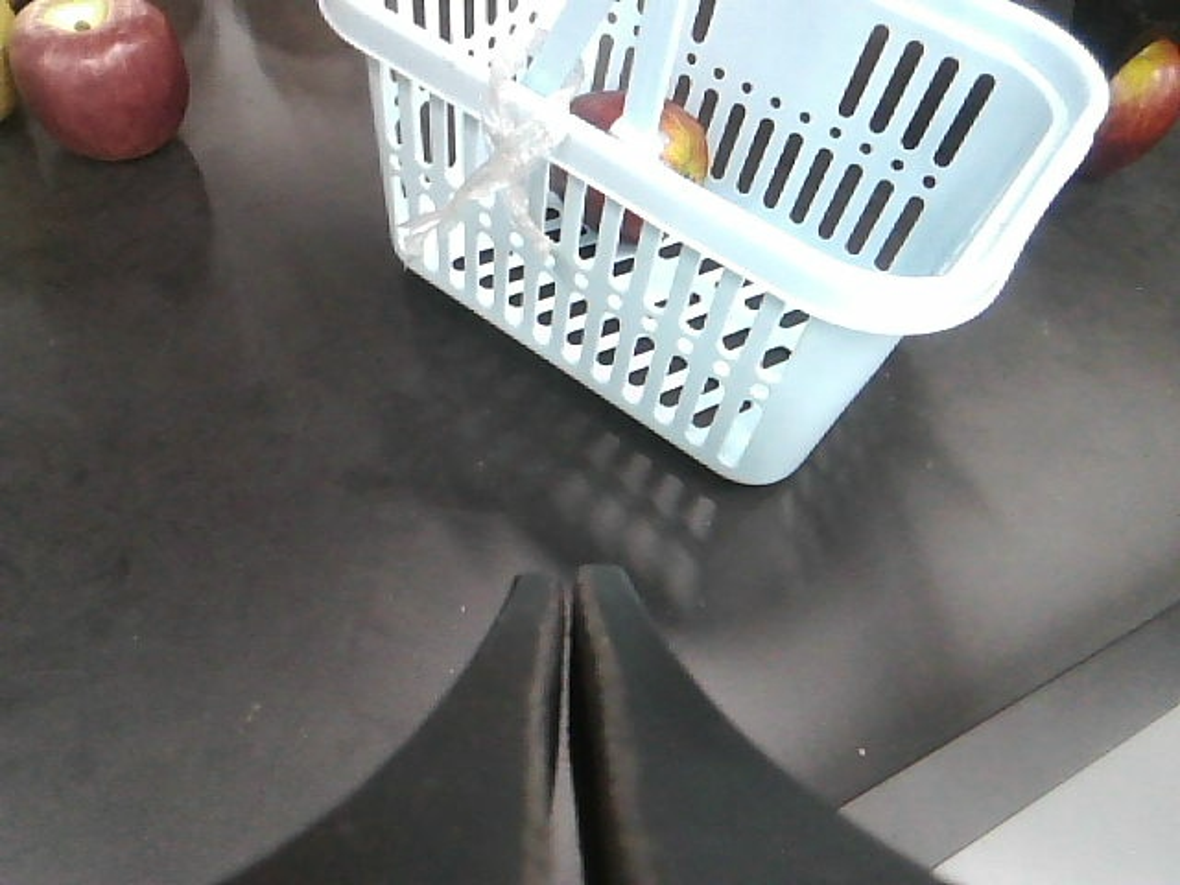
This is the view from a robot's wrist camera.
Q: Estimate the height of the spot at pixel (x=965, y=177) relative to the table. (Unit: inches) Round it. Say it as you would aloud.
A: four inches
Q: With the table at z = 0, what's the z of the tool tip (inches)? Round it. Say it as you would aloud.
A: eight inches
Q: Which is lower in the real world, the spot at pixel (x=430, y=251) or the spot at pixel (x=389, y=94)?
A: the spot at pixel (x=430, y=251)
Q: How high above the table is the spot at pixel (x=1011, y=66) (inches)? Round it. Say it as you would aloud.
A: five inches
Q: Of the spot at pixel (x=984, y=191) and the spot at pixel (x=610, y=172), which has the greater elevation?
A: the spot at pixel (x=610, y=172)
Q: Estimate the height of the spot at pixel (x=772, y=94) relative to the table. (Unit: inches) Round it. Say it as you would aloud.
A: three inches
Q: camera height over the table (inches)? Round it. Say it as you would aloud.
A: thirteen inches
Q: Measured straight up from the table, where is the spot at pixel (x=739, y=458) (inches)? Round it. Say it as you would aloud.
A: one inch
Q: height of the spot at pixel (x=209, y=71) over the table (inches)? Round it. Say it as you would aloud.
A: zero inches
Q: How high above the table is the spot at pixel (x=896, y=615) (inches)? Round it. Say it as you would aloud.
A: zero inches
